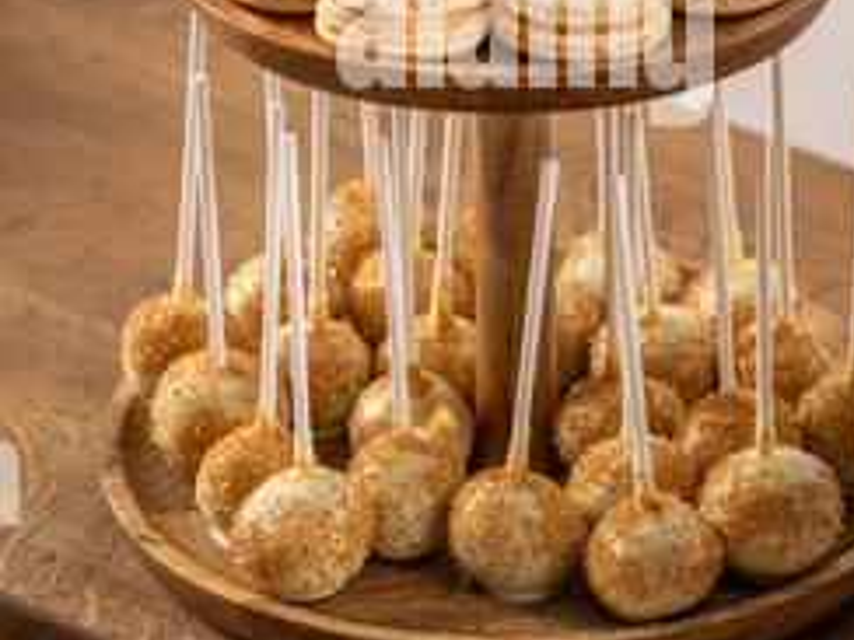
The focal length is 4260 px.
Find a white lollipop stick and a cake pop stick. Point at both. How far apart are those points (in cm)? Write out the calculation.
White lollipop stick: pixel (295, 309), depth ≈ 107.7 cm
Cake pop stick: pixel (271, 257), depth ≈ 109.7 cm
Offset across the image ≈ 1.4 cm
Depth offset = 109.7 - 107.7 = 2.0 cm
Straight-line distance = √(offset across the image² + depth offset²) = √(1.4² + 2.0²) = 2.4 cm
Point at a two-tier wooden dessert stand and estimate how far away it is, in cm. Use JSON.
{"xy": [505, 208], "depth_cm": 110.8}
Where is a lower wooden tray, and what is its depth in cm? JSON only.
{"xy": [453, 617], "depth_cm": 109.2}
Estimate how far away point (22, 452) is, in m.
1.192
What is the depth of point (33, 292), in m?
1.296
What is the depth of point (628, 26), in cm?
101.4
